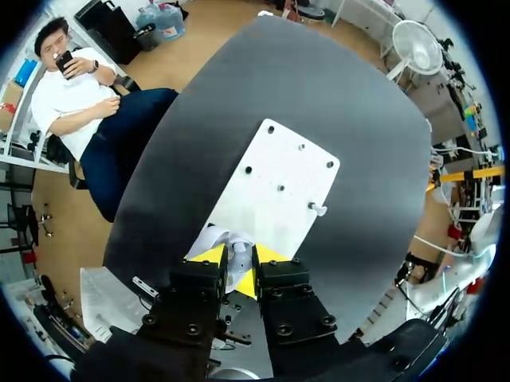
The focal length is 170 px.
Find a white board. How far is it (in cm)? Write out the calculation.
Pixel: (253, 206)
Opposite edges: (234, 171), (317, 217)
Apparent size = √((317 - 234)² + (217 - 171)²) = 95 px
Real size ≈ 16.0 cm
Distance = focal length × real size / apparent size = 170 × 16.0 / 95 = 28.6 cm
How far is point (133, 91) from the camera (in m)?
0.57
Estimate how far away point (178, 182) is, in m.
0.28
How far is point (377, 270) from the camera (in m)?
0.26
